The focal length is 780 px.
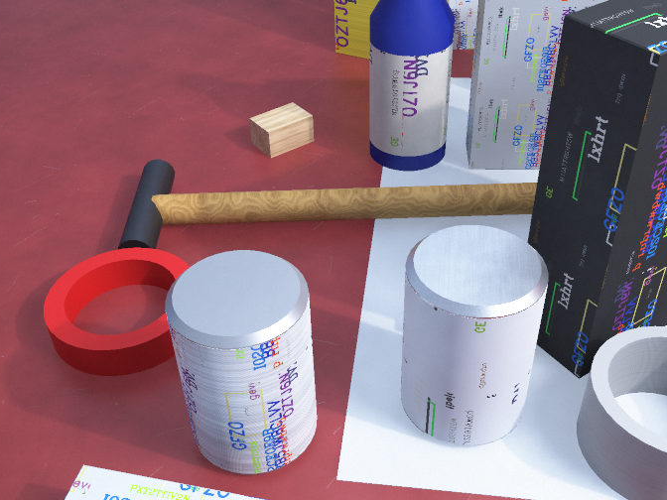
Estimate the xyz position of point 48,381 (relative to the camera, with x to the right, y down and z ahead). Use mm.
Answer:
(-185, 85, 502)

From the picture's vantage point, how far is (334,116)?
758 mm

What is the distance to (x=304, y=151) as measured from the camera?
71.1cm

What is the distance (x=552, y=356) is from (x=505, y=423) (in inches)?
3.13

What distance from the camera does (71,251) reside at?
606 mm

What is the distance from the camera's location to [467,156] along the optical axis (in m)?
0.689

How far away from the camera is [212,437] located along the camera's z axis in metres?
0.424

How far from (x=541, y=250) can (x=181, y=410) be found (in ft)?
0.790

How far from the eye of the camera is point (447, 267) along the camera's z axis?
0.409m

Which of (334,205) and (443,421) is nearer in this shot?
(443,421)

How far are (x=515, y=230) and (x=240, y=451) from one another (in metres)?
0.294

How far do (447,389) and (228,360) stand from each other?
0.122 m

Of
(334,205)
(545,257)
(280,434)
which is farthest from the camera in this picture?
(334,205)

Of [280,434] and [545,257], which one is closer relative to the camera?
[280,434]

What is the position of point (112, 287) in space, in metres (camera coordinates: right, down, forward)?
(-0.162, 0.027, 0.569)

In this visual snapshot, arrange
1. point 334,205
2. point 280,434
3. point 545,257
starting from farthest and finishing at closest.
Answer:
point 334,205
point 545,257
point 280,434

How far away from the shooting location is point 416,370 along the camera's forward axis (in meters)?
0.433

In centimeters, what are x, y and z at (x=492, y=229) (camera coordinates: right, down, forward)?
(8.8, -1.1, 43.2)

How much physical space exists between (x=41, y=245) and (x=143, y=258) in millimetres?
109

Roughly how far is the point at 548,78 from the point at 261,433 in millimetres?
373

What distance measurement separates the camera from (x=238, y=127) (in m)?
0.748

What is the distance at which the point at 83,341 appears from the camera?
495 mm
